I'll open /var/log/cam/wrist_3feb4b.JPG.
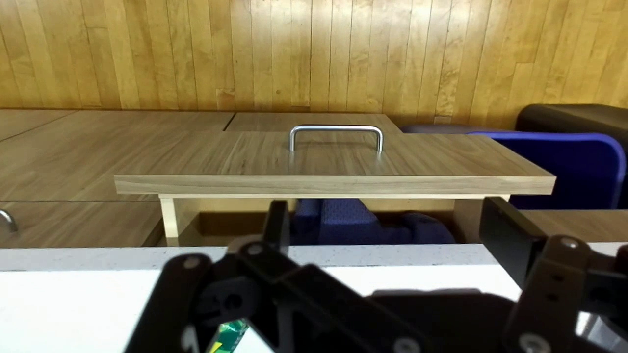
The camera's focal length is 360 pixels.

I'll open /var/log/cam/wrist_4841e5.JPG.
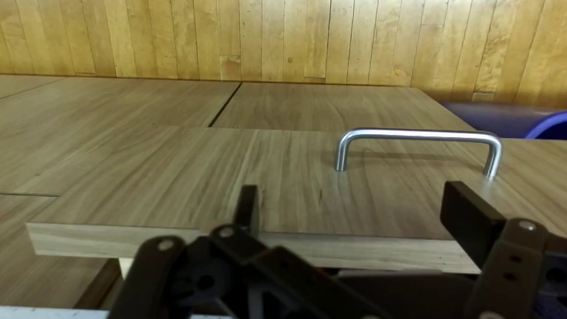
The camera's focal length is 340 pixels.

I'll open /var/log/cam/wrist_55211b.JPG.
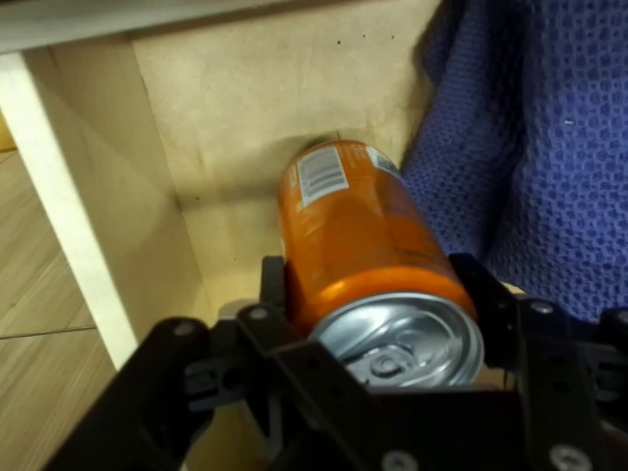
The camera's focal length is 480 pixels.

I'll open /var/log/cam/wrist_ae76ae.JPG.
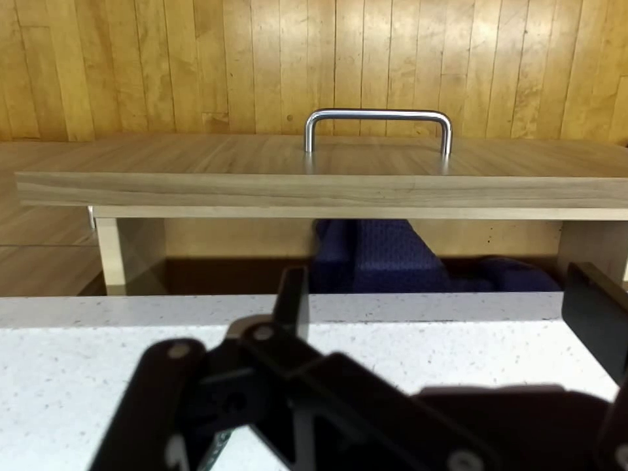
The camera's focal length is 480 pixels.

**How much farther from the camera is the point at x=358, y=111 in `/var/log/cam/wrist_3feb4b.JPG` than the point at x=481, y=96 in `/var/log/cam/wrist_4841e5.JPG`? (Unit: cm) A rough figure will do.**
21

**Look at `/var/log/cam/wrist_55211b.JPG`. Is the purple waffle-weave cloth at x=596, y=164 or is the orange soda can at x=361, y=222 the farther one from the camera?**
purple waffle-weave cloth

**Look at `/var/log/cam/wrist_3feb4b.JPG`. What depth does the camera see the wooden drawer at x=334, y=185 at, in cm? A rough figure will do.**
36

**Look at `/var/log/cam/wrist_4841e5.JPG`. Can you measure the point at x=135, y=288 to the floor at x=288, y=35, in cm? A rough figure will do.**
91

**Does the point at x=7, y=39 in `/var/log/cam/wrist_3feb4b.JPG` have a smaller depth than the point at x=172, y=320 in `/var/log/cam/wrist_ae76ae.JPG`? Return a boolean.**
false

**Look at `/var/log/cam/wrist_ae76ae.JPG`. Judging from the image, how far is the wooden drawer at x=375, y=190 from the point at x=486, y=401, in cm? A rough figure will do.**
21

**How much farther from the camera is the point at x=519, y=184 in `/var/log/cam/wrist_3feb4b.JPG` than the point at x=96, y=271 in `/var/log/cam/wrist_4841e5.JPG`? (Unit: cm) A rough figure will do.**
11

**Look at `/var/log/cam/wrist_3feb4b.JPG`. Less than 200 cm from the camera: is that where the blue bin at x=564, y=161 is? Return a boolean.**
true

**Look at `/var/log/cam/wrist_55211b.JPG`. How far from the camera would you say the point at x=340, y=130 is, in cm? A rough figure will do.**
24

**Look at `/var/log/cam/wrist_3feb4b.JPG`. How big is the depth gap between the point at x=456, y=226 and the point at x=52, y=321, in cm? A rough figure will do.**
15

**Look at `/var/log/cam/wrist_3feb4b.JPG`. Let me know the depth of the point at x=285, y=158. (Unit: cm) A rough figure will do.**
39

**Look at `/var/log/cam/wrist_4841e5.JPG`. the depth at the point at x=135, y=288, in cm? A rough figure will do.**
9

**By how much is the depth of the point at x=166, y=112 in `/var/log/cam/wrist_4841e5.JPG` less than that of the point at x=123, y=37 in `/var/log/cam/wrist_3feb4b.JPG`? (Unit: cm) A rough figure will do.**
43

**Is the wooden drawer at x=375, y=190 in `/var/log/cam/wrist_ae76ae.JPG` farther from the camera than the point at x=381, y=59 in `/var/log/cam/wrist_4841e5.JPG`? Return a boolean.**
false

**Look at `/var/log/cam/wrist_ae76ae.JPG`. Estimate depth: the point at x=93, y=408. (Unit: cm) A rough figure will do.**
28

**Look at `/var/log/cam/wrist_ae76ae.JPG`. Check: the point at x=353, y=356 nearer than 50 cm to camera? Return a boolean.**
true

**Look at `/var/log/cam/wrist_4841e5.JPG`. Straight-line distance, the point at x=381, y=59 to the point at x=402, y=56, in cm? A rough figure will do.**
6

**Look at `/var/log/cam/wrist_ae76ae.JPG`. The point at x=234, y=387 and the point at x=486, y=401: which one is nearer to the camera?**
point at x=486, y=401

